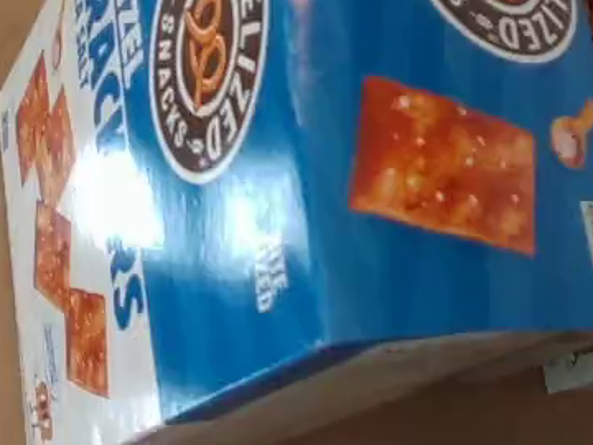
[request] Pixel 170,391 and pixel 369,4: which one is nearer to the camera?
[reply] Between pixel 170,391 and pixel 369,4, the one closer to the camera is pixel 369,4.
[request] What's the difference between how far pixel 12,332 is and how far pixel 53,315 is from the camera?
[reply] Compared with pixel 53,315, pixel 12,332 is farther from the lens by 4.9cm.
[request] From this vantage point, how far off is pixel 277,55?
[reply] Pixel 277,55 has a depth from the camera of 17.0cm.
[request] depth of pixel 475,297
[reply] The depth of pixel 475,297 is 15.8cm.
[request] What's the distance to pixel 414,243 from the camera position?
[reply] Seen from the camera, pixel 414,243 lies at a depth of 15.7cm.
[request] How far apart are pixel 170,391 and pixel 369,4 in real space, point to point?
[reply] A straight line from pixel 170,391 to pixel 369,4 would be 9.2cm long.
[request] Work out how far pixel 12,332 is from pixel 53,315.
[reply] Between pixel 12,332 and pixel 53,315, the distance is 5.6cm.
